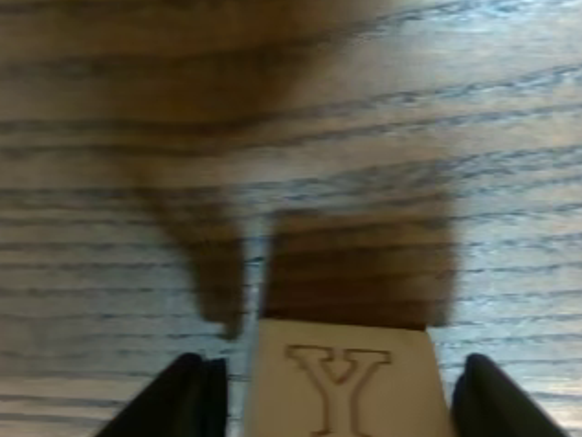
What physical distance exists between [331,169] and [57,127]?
41 mm

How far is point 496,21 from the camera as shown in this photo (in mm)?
77

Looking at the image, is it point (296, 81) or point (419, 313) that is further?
point (419, 313)

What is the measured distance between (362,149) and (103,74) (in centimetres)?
3.9

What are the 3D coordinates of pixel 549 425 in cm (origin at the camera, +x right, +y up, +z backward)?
(3.0, -2.4, -6.9)

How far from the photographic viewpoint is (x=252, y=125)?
87 millimetres

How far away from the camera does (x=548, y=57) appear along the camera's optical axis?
8.0cm

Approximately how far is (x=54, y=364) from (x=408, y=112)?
7.9 centimetres

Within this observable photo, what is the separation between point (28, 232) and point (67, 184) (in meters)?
0.01

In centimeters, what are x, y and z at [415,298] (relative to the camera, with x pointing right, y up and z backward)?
(2.1, -1.4, -10.2)

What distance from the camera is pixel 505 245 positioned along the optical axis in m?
0.10

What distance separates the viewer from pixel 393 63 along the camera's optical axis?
0.08 metres

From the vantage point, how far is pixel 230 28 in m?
0.08

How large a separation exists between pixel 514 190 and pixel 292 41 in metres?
0.04

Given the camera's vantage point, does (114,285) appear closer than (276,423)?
No

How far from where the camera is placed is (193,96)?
85 millimetres

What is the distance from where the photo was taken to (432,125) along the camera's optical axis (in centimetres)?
8.6

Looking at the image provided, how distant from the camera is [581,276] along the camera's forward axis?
99mm

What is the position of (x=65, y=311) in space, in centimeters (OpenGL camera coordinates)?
(-3.9, -1.6, -10.8)

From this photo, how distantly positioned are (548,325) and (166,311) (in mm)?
67

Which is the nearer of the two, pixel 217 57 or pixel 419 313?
pixel 217 57
